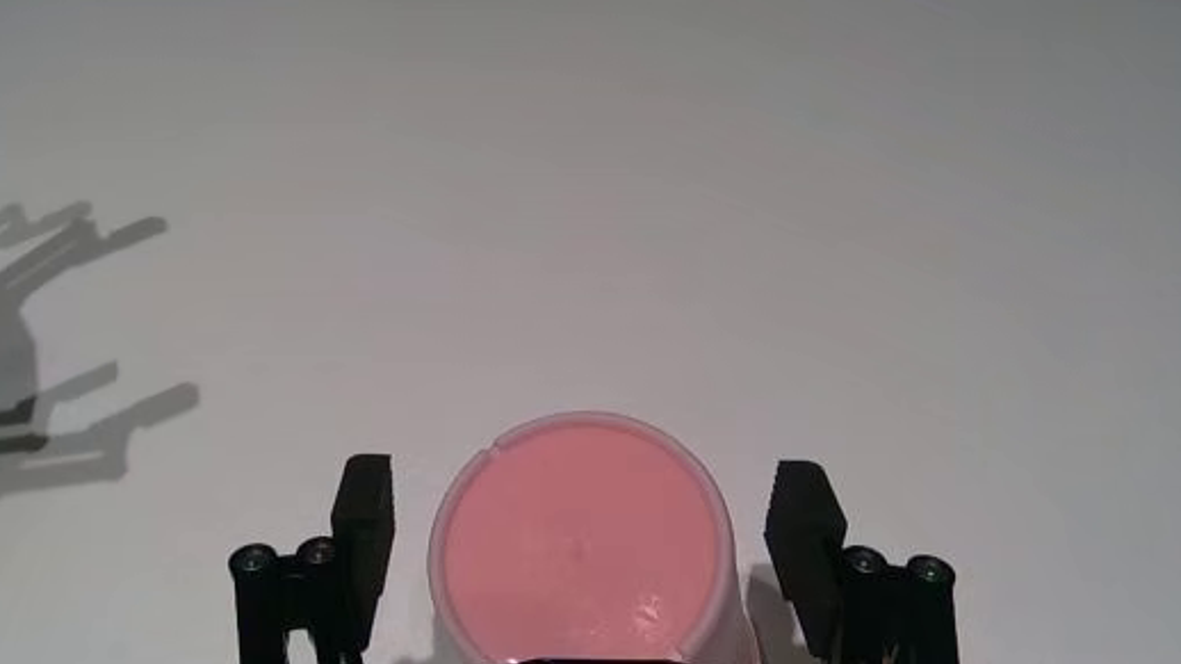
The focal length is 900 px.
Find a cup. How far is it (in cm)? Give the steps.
Pixel: (580, 541)
Edge pixels: (432, 534), (735, 547)
Size in the image = √((735 − 432)² + (547 − 534)²) = 303 px
Real size ≈ 5.3 cm
Distance = focal length × real size ÷ size in the image = 900 × 5.3 ÷ 303 = 15.7 cm
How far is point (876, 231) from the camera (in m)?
0.280
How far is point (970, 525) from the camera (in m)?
0.229
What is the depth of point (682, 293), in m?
0.280
